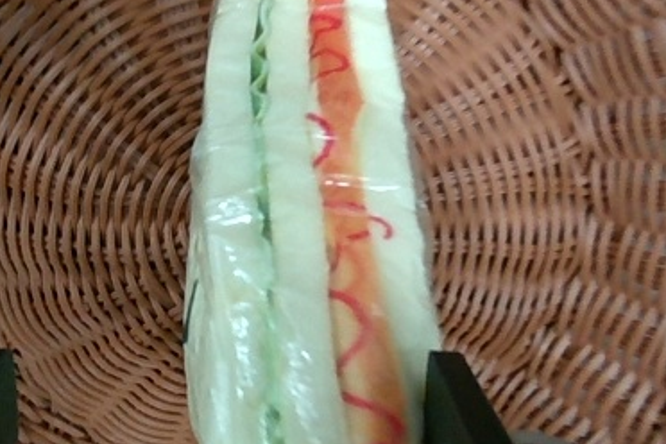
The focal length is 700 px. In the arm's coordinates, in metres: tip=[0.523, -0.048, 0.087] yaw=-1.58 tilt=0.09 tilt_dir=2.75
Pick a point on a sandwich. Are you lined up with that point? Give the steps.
Sandwich: pixel (315, 240)
Where the gripper would land: (225, 362)
Offset right in the image ≈ 0.021 m
Offset up in the image ≈ 0.034 m
Image right, in the arm's axes = (cos(yaw), sin(yaw)) = (cos(-1.58), sin(-1.58)) = (-0.009, -1.000)
Image up, in the arm's axes = (-sin(yaw), cos(yaw)) = (1.000, -0.009)
Move = offset right · image right + offset up · image up = 0.021 · (-0.009, -1.000) + 0.034 · (1.000, -0.009) = (0.034, -0.021) m
Target = tip + move = (0.523, -0.048) + (0.034, -0.021) = (0.557, -0.069) m
Length of the move = √(0.034² + (-0.021)²) = 0.040 m
Lined up (within 0.02 m)? 0.040 ≥ 0.02, so no
